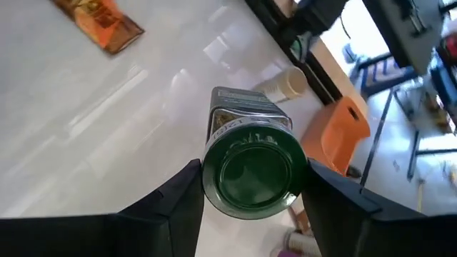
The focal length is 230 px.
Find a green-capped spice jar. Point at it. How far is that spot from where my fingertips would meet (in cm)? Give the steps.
Where the fingertips would meet: pixel (254, 168), depth ≈ 10.9 cm
Green-capped spice jar: pixel (254, 160), depth ≈ 9.3 cm
Forward = object depth − fingertip depth = 9.3 − 10.9 = -1.6 cm
Right of the fingertips ≈ -0.2 cm
Down from the fingertips ≈ -0.6 cm
Straight-line distance = √(forward² + right² + down²) = √((-1.6)² + (-0.2)² + (-0.6)²) = 1.7 cm
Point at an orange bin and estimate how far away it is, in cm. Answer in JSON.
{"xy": [338, 128], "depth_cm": 67.5}
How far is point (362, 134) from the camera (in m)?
0.646
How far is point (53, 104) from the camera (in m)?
0.329
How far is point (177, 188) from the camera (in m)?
0.075
